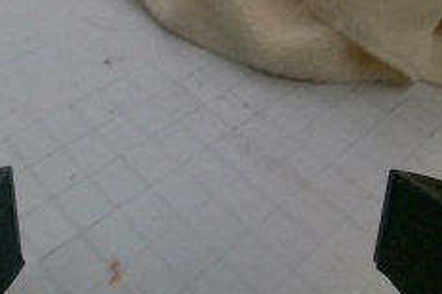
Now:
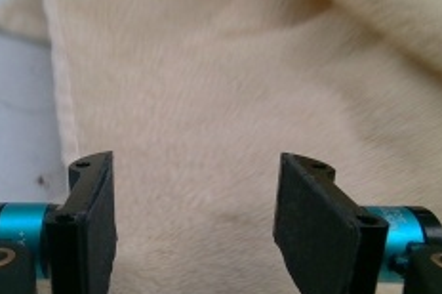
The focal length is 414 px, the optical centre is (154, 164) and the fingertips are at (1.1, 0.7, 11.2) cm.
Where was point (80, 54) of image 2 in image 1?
[161, 1]
